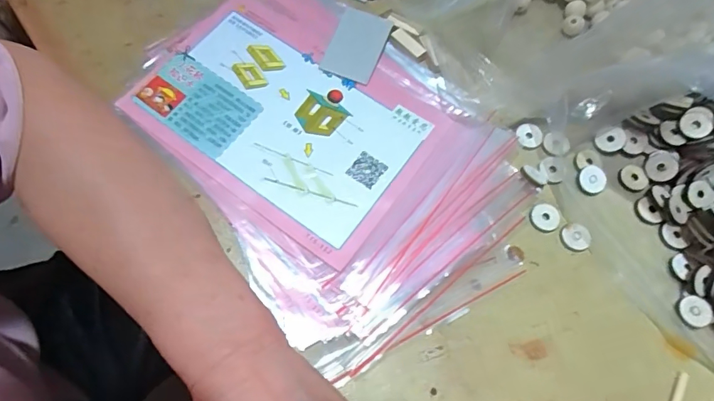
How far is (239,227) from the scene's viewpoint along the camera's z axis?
12.09 inches

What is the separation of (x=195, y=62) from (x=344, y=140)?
13.2 cm

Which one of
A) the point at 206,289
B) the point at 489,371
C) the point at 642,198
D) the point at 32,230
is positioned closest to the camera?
the point at 206,289

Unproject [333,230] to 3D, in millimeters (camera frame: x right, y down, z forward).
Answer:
(-16, 19, 306)

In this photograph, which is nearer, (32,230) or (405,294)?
(405,294)

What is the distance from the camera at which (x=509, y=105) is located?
350mm

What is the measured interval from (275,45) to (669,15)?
0.294 metres

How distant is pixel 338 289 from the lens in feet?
0.961

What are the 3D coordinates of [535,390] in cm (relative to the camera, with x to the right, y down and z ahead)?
(10.7, 11.5, 29.2)

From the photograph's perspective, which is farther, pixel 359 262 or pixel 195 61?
pixel 195 61

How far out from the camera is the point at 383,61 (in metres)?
0.363

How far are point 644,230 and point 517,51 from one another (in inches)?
6.35

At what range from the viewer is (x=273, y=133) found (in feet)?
1.085

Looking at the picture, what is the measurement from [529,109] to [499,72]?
0.037 meters

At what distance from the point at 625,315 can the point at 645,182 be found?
3.86 inches

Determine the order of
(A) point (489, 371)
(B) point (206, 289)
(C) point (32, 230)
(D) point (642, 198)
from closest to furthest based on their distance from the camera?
(B) point (206, 289)
(A) point (489, 371)
(D) point (642, 198)
(C) point (32, 230)

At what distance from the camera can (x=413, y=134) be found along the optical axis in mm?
339

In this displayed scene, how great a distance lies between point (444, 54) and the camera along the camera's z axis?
1.191 ft

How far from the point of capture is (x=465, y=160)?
32.8 centimetres

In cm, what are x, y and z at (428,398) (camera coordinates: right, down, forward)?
(4.2, 11.7, 28.4)

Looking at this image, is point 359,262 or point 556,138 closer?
point 359,262

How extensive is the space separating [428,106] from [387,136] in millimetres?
41

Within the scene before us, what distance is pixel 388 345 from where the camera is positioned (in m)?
0.290
